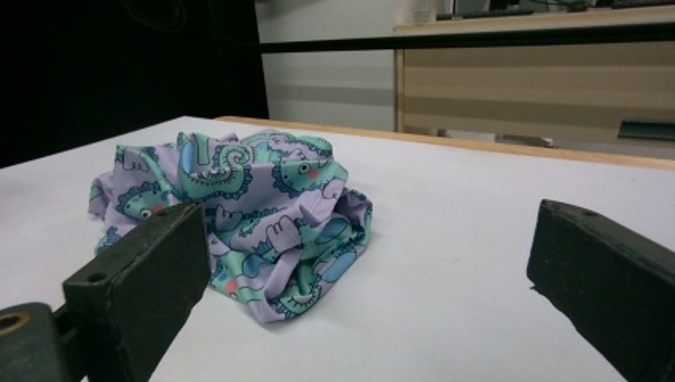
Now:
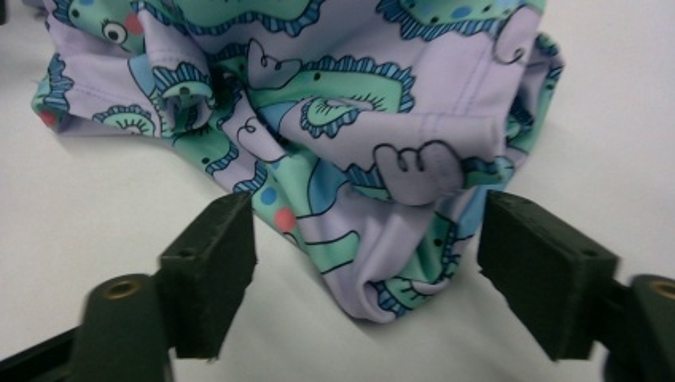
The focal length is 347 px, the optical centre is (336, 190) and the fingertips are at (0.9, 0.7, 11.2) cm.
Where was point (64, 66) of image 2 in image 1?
[116, 229]
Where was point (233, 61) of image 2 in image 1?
[208, 217]
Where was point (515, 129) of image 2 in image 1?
[354, 234]
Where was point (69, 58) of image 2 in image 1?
[119, 226]
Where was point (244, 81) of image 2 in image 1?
[213, 228]
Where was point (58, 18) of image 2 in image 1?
[117, 209]
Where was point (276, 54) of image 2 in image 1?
[229, 209]
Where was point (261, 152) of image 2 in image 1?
[219, 251]
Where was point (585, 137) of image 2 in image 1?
[397, 237]
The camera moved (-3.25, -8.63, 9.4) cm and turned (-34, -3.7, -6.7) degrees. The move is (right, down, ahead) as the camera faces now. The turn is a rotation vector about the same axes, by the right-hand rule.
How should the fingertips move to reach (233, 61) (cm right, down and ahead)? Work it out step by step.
Same point in image 1: (208, 217)
Lens distortion: small
Without the rotation = (208, 217) rotated by (34, 3.7, 6.7) degrees = (226, -22)
Disparity in y = -22 − 61 = -83 px
Pixels from centre = -22 − 190 = -212 px
Depth = (focal length × move down − pixels from centre × move ahead) / disparity = (347 × (-8.63) − (-212) × 9.4) / (-83) = (-2994.61 − (-1992.8)) / (-83) = -1001.81 / (-83) = 12.1 cm
Right of the camera = (x − centre x) × depth / focal length = (233 − 336) × 12.1 / 347 = -3.6 cm
Down from the camera = (y − centre y) × depth / focal length = (61 − 190) × 12.1 / 347 = -4.5 cm
From the fingertips = (right, down, depth) − fingertips = (-3.6, -4.5, 12.1) − (0.9, 0.7, 11.2) = (-4.5, -5.2, 0.9) cm
If I closed now, would that point be between the fingertips? no
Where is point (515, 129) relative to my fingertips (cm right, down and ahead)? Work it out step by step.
Same point in image 1: (354, 234)
Lens distortion: small
Without the rotation = (354, 234) rotated by (34, 3.7, 6.7) degrees = (388, 19)
Disparity in x = 388 − 515 = -127 px
Pixels from centre = 388 − 336 = 52 px
Depth = (focal length × move right − pixels from centre × move ahead) / disparity = (347 × (-3.25) − 52 × 9.4) / (-127) = (-1127.75 − 488.8) / (-127) = -1616.55 / (-127) = 12.7 cm
Right of the camera = (x − centre x) × depth / focal length = (515 − 336) × 12.7 / 347 = 6.6 cm
Down from the camera = (y − centre y) × depth / focal length = (129 − 190) × 12.7 / 347 = -2.2 cm
From the fingertips = (right, down, depth) − fingertips = (6.6, -2.2, 12.7) − (0.9, 0.7, 11.2) = (5.7, -2.9, 1.5) cm
If I closed now, would that point be between the fingertips? no
